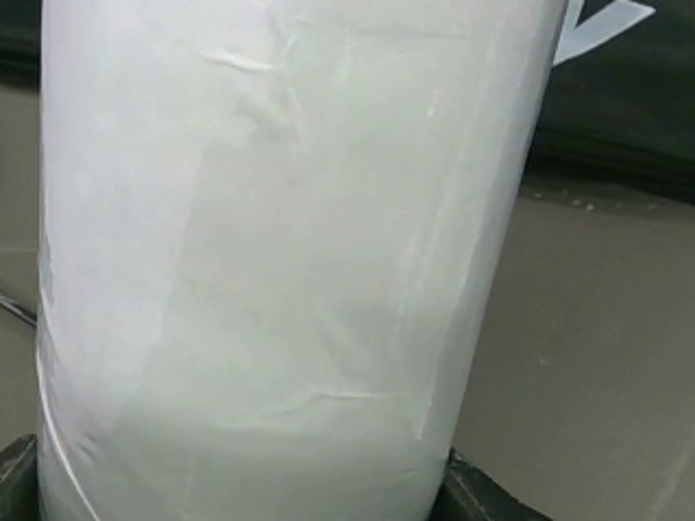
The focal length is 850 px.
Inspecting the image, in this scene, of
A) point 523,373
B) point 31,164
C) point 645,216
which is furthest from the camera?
point 31,164

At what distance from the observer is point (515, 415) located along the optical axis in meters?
0.334

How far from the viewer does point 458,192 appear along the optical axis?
0.089m

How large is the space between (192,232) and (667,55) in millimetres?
346

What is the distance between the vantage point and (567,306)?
35.4 centimetres

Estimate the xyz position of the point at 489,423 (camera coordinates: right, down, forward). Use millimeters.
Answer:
(54, 63, 335)

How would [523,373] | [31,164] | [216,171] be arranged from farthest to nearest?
[31,164]
[523,373]
[216,171]

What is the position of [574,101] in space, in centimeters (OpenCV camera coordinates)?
(9.4, -6.6, 38.3)

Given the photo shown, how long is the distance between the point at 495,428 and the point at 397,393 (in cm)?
25.0

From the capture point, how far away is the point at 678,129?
1.187ft

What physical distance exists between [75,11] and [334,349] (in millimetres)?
43

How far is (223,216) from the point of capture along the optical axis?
83mm

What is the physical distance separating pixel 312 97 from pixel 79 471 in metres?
0.052

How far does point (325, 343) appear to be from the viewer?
89mm

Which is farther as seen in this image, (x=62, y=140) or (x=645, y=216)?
(x=645, y=216)

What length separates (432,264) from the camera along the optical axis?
0.090m

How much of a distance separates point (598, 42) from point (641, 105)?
1.69 inches

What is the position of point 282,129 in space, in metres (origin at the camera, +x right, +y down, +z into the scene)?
(-0.006, -0.012, 0.081)

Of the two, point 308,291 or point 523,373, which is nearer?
point 308,291

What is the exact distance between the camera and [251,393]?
89 mm

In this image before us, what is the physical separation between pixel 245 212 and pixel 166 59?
0.016 meters

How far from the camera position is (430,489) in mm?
109

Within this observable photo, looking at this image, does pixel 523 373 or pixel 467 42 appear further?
pixel 523 373
